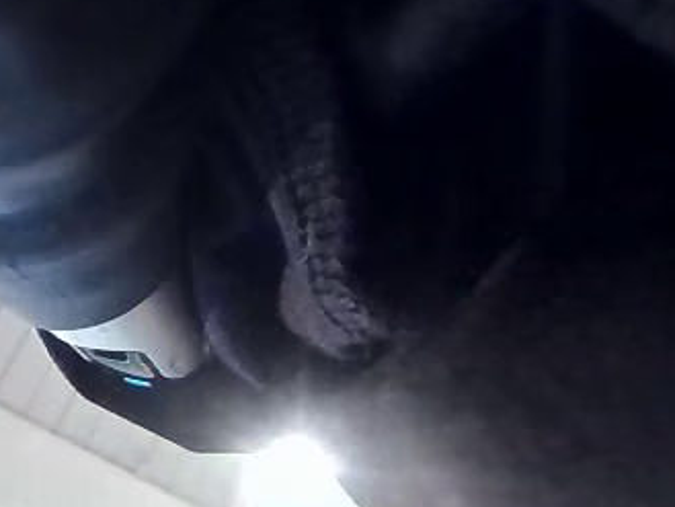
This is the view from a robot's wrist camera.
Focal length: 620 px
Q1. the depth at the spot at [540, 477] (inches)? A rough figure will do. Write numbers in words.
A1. Three inches.

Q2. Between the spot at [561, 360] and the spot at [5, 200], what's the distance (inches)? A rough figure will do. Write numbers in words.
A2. Two inches.

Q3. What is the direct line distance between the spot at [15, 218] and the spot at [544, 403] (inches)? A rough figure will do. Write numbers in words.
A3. Two inches.

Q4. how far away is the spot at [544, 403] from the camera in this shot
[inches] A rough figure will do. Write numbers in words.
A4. Three inches.

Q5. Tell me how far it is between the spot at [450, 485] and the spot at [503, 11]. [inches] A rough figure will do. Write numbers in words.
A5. Two inches.

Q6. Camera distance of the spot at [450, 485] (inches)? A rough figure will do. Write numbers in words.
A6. Three inches.

